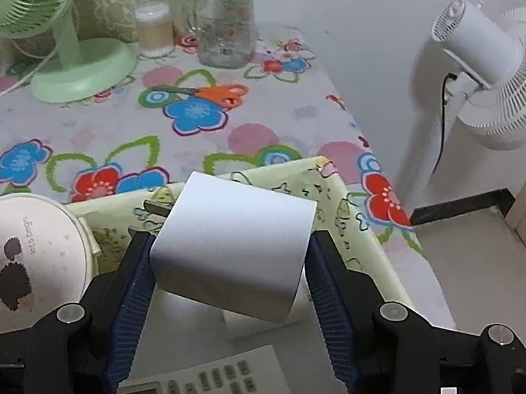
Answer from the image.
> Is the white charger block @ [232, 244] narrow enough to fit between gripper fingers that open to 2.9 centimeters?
No.
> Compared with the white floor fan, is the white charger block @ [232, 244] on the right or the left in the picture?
Left.
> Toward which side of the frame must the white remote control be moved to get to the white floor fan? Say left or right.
Right.
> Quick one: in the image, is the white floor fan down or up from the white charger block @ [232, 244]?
Up.
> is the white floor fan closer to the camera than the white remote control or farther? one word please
Farther.
